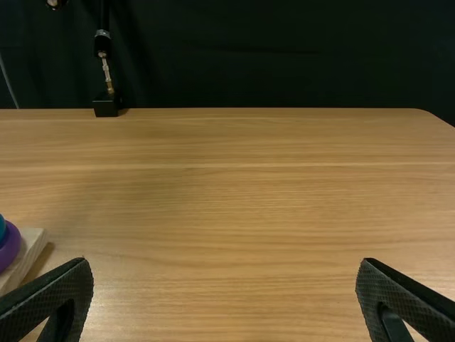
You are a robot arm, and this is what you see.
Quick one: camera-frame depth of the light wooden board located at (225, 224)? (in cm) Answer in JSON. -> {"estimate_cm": 31.8}
